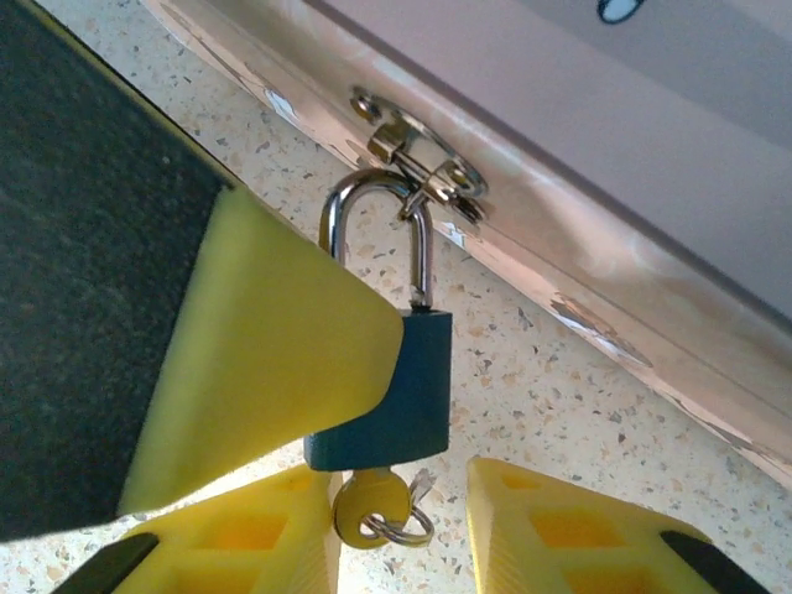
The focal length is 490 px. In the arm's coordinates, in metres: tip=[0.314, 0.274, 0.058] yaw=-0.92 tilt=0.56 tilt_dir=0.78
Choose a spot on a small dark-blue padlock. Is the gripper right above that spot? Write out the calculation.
Small dark-blue padlock: at (394, 391)
Where the gripper would land: (405, 481)
Gap right in the image ~ 0.000 m
Gap up in the image ~ 0.018 m
Image right, in the arm's axes = (cos(yaw), sin(yaw)) = (cos(-0.92), sin(-0.92)) = (0.606, -0.796)
Image up, in the arm's axes = (-sin(yaw), cos(yaw)) = (0.796, 0.606)
Move = gap right * image right + gap up * image up = 0.000 * (0.606, -0.796) + 0.018 * (0.796, 0.606) = (0.014, 0.011) m
Target = tip + move = (0.314, 0.274) + (0.014, 0.011) = (0.328, 0.285) m
Distance to move = sqrt(0.014**2 + 0.011**2) = 0.018 m
Lined up (within 0.02 m)? 0.018 < 0.02, so yes
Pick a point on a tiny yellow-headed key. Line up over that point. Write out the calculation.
Tiny yellow-headed key: at (369, 505)
Where the gripper would land: (405, 481)
Gap right in the image ~ -0.005 m
Gap up in the image ~ -0.002 m
Image right, in the arm's axes = (cos(yaw), sin(yaw)) = (cos(-0.92), sin(-0.92)) = (0.606, -0.796)
Image up, in the arm's axes = (-sin(yaw), cos(yaw)) = (0.796, 0.606)
Move = gap right * image right + gap up * image up = -0.005 * (0.606, -0.796) + (-0.002) * (0.796, 0.606) = (-0.005, 0.003) m
Target = tip + move = (0.314, 0.274) + (-0.005, 0.003) = (0.309, 0.277) m
Distance to move = sqrt((-0.005)**2 + 0.003**2) = 0.006 m
Lined up to begin with (within 0.02 m)? 0.006 < 0.02, so yes
